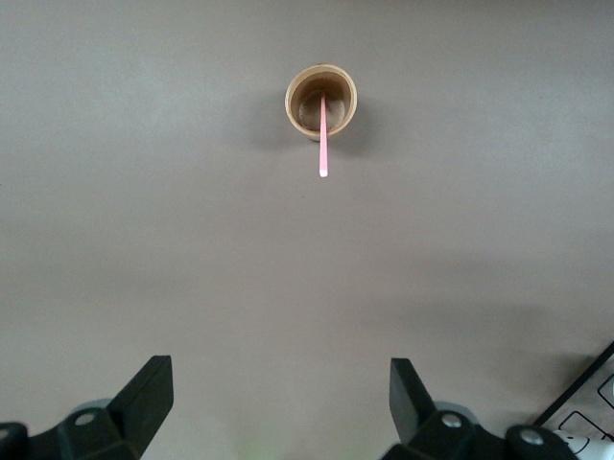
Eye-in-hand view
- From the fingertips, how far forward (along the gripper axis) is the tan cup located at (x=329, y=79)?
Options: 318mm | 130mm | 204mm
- 318mm
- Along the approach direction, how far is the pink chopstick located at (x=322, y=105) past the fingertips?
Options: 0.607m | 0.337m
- 0.337m
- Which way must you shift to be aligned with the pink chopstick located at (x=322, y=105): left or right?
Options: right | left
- right
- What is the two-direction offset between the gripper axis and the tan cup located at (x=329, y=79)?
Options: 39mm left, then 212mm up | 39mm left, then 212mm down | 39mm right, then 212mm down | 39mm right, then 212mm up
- 39mm right, then 212mm up
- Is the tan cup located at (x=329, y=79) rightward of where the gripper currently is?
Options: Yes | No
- Yes
